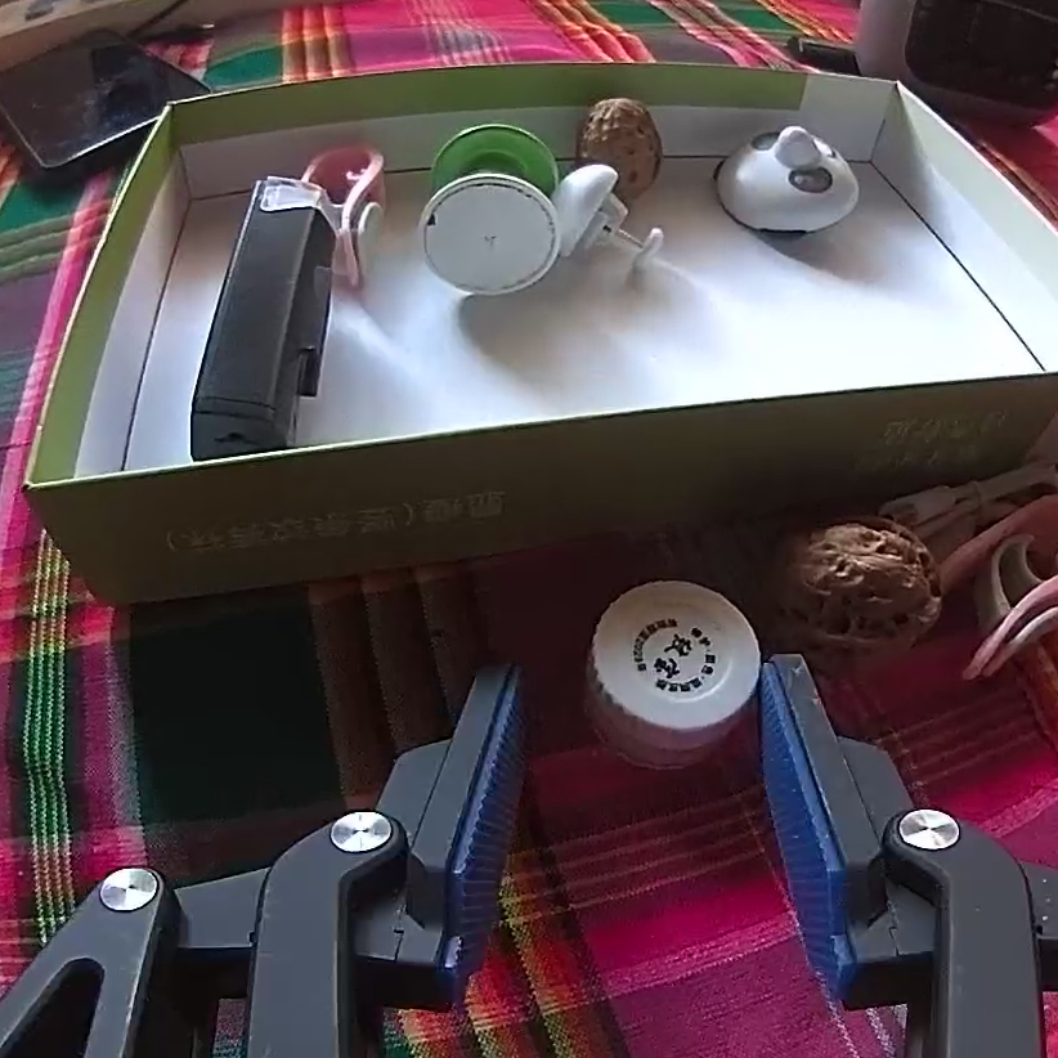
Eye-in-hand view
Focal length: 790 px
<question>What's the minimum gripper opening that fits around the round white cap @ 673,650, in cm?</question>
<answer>My estimate is 2.5 centimeters.</answer>
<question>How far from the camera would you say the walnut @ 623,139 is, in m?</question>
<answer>0.205 meters.</answer>
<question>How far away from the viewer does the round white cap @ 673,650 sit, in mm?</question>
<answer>It's 119 millimeters away.</answer>
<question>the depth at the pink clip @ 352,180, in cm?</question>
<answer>Close to 19.2 centimeters.</answer>
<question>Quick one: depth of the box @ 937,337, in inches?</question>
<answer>Approximately 8.2 inches.</answer>
